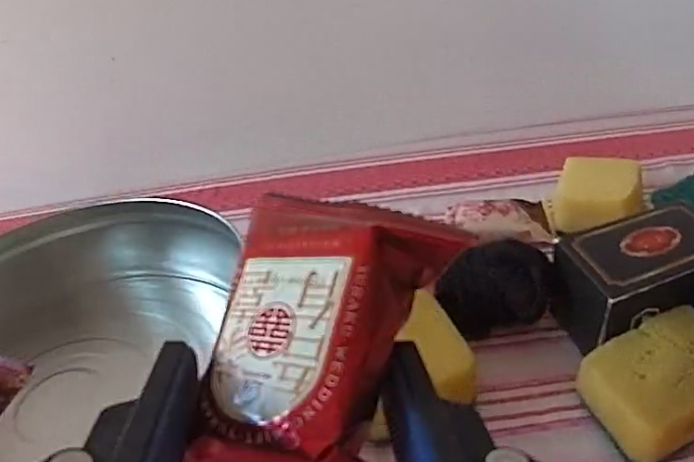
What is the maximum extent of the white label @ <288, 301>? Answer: ~33 mm
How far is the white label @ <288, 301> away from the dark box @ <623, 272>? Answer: ~185 mm
